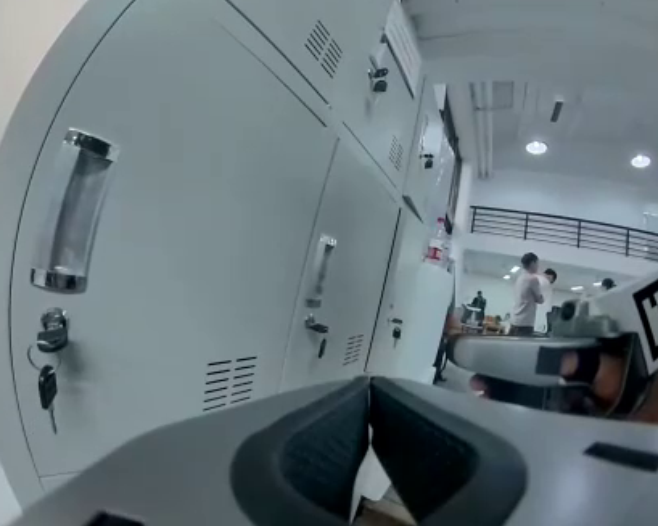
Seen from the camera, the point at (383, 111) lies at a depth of 17.0 inches.
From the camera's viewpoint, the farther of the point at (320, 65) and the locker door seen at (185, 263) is the point at (320, 65).
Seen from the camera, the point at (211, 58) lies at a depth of 6.8 inches.
